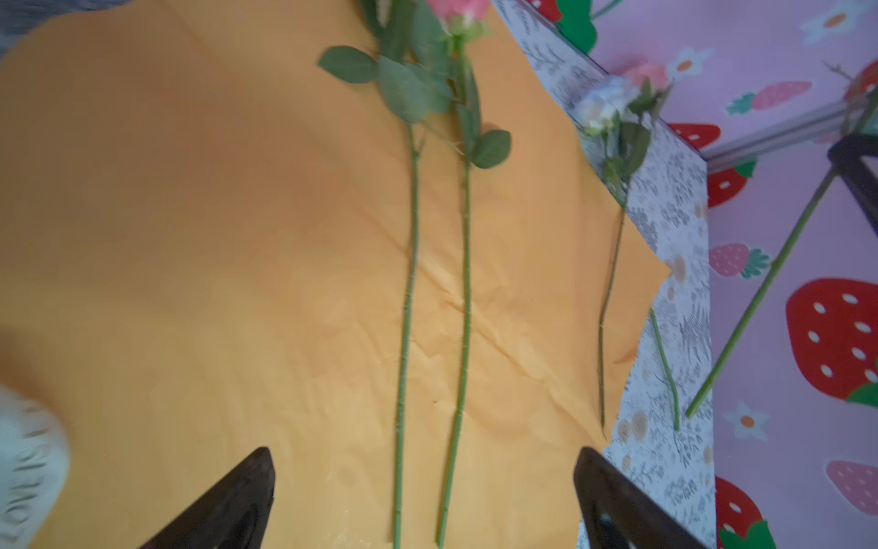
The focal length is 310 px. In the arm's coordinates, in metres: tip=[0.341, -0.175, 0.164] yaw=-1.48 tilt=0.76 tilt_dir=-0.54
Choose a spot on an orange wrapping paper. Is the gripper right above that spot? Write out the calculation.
Orange wrapping paper: at (206, 181)
Spot straight below the gripper: (322, 384)
Offset right in the picture ≈ -0.079 m
Offset up in the picture ≈ 0.128 m
Picture right, in the arm's axes = (cos(yaw), sin(yaw)) = (cos(-1.48), sin(-1.48)) = (0.091, -0.996)
Picture up, in the arm's axes = (-sin(yaw), cos(yaw)) = (0.996, 0.091)
Move = offset right × picture right + offset up × picture up = -0.079 × (0.091, -0.996) + 0.128 × (0.996, 0.091) = (0.120, 0.090) m
Target = tip + move = (0.341, -0.175) + (0.120, 0.090) = (0.461, -0.085) m
Distance to move = √(0.120² + 0.090²) = 0.150 m
Lined up (within 0.02 m)? 0.150 ≥ 0.02, so no
